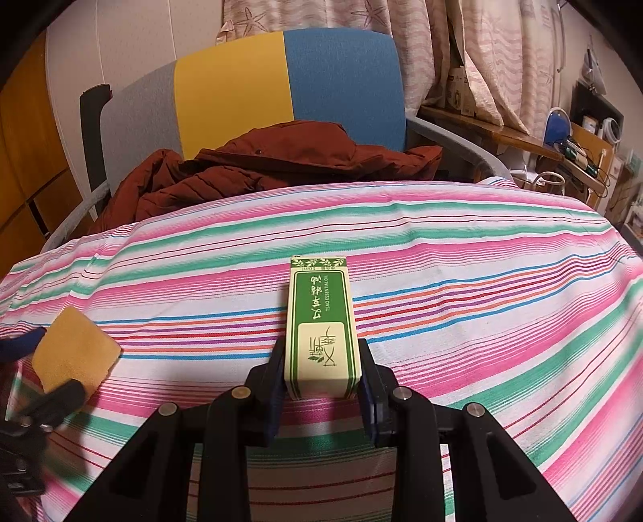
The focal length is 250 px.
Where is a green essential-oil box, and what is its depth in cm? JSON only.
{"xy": [322, 365], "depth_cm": 9.3}
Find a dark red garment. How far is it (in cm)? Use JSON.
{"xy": [293, 153], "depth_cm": 34.1}
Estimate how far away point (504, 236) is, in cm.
18.7
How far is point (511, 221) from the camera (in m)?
0.20
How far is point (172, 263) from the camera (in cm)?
18.6
